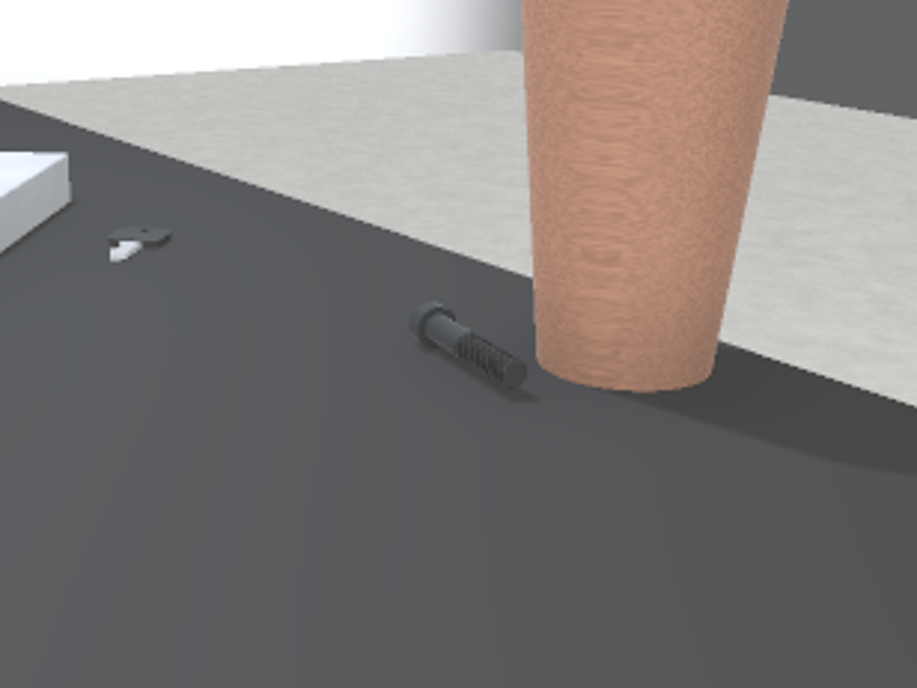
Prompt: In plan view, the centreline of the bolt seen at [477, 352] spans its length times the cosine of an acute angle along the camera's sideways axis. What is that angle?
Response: 62 degrees.

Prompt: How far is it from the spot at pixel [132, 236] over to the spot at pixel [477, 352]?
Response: 18.2cm.

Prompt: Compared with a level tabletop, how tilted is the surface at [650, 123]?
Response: 84 degrees.

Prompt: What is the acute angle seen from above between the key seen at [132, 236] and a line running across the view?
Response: 83 degrees.

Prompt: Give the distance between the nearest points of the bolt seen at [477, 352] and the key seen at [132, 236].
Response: 13.0cm.

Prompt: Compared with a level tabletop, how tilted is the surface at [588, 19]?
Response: 84 degrees.

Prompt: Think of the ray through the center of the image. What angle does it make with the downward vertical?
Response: 73 degrees.

